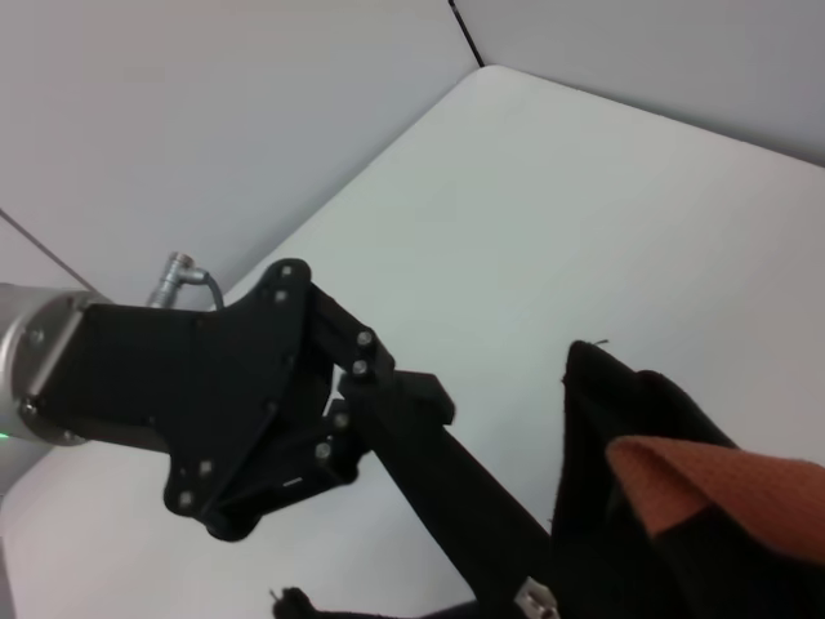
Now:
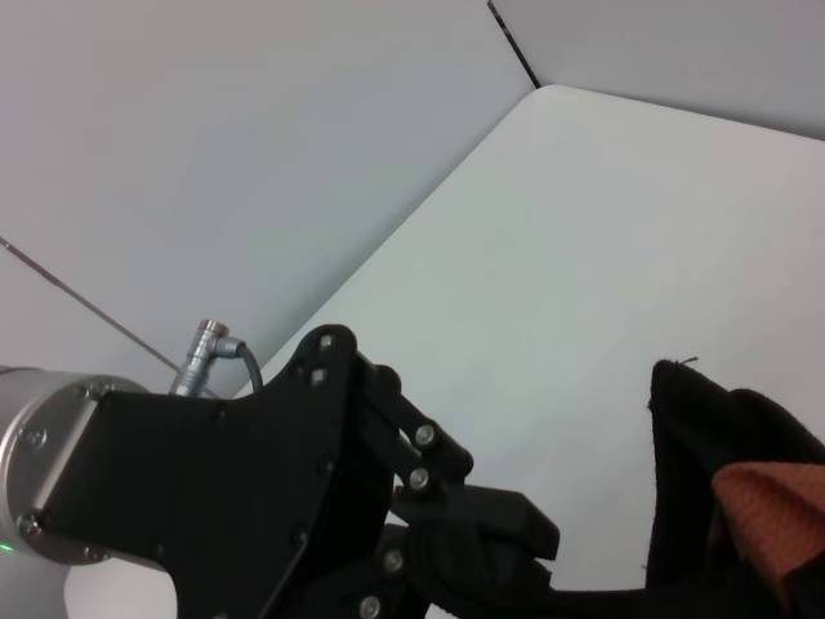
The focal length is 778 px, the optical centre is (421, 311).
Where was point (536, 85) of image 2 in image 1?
[480, 64]
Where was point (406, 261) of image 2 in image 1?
[349, 222]
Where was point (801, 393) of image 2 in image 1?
[687, 357]
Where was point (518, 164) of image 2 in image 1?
[461, 138]
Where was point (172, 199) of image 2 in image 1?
[124, 144]
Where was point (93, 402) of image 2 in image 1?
[79, 313]
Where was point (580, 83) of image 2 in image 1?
[523, 66]
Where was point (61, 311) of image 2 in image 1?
[8, 246]
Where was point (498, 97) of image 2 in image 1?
[446, 72]
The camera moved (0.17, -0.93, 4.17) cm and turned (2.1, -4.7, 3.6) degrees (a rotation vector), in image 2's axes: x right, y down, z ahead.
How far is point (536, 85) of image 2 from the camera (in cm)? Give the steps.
Same point in image 1: (480, 64)
Lens distortion: small
With the camera's turn undone = (480, 64) rotated by (-2.1, 4.7, -3.6) degrees = (529, 88)
Shift in x = 529 − 536 = -7 px, too small to triangulate
Estimated depth ≈ 74.0 cm
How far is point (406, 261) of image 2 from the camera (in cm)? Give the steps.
Same point in image 1: (349, 222)
Lens distortion: small
With the camera's turn undone = (349, 222) rotated by (-2.1, 4.7, -3.6) degrees = (409, 254)
Shift in y = 254 − 261 = -7 px, too small to triangulate
Estimated depth ≈ 65.6 cm
